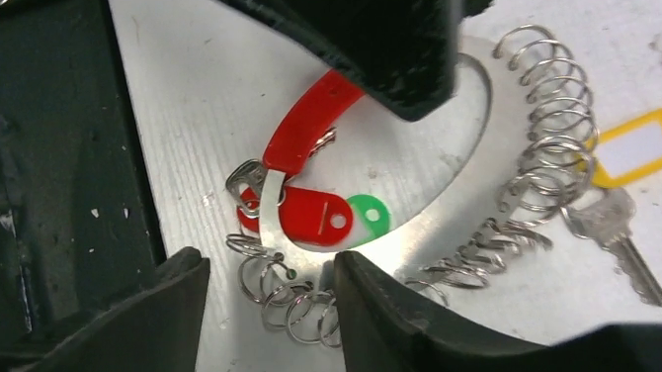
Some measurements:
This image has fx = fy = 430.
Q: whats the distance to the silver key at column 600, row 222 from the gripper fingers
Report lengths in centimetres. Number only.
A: 13.2
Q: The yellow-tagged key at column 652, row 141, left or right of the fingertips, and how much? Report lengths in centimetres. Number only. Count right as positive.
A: 15.4
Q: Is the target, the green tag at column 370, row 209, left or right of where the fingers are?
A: right
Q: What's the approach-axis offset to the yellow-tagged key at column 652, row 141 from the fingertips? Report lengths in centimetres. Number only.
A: 4.7
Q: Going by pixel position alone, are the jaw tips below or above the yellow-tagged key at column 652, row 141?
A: below
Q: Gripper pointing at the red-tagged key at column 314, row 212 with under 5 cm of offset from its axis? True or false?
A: true
